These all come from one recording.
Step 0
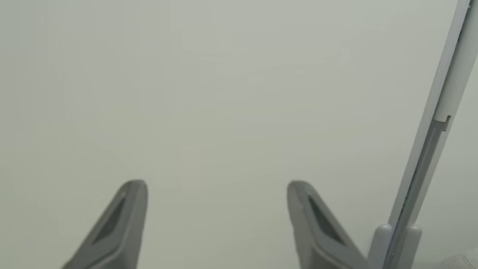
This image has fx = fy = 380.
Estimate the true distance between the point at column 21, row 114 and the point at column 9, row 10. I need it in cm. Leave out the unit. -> 16.4
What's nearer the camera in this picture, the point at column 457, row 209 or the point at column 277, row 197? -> point at column 277, row 197
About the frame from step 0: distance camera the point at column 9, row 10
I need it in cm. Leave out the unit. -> 57.8
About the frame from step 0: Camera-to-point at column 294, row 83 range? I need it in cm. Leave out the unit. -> 71.3
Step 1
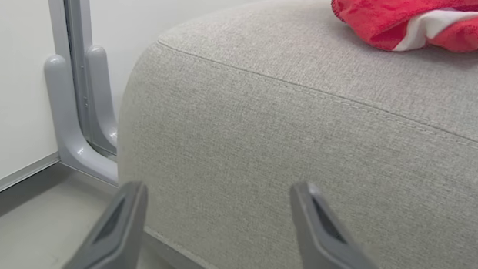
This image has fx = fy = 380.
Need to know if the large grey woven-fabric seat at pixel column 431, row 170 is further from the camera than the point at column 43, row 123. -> No
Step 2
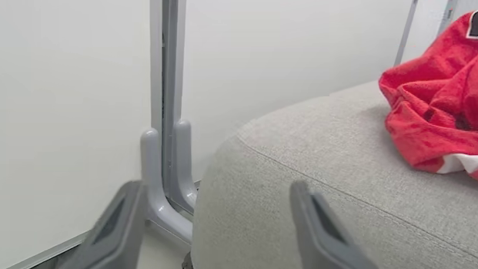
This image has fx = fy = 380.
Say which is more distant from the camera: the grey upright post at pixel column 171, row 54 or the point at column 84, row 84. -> grey upright post at pixel column 171, row 54
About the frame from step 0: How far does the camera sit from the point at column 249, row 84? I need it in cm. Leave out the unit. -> 69.4
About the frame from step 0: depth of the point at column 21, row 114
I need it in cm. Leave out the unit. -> 62.4
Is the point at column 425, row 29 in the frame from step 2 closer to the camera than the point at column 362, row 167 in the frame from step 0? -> No
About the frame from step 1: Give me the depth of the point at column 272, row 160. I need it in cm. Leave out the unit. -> 31.4
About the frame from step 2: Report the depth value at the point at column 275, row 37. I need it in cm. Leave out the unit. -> 88.5
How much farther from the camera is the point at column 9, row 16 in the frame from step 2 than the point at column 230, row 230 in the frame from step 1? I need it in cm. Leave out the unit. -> 10.8
